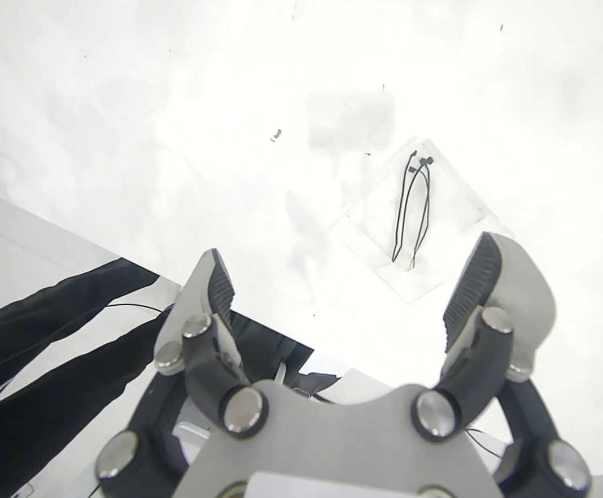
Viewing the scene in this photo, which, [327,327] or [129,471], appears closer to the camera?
[129,471]

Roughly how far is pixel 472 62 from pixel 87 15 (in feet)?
0.95

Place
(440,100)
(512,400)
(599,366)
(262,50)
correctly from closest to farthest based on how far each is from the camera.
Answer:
(512,400) → (440,100) → (262,50) → (599,366)

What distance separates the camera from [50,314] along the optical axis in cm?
81.0

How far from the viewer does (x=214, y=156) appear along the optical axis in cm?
23.2

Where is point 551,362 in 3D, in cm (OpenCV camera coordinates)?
(24.9, 11.3, 22.0)

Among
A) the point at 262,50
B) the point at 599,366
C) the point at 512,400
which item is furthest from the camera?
the point at 599,366

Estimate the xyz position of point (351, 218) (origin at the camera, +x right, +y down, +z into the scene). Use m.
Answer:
(0.046, -0.028, 0.219)

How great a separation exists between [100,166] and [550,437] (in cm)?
35.7

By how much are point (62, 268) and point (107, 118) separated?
1.68 m

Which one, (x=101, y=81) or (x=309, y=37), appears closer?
(x=309, y=37)

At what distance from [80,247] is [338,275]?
1.61 metres

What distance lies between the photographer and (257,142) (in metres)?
0.21

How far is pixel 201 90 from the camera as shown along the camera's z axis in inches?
8.22

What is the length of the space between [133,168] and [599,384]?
0.50 m

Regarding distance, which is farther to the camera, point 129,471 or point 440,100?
point 440,100

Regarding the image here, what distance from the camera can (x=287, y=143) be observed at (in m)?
0.21

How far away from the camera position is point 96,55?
22.3cm

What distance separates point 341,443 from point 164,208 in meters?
0.28

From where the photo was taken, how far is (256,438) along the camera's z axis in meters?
0.06

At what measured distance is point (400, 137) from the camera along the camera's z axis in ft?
0.58

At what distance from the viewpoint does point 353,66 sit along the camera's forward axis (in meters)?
0.17

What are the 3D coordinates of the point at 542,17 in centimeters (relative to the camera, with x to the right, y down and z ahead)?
(14.6, -14.0, 12.1)
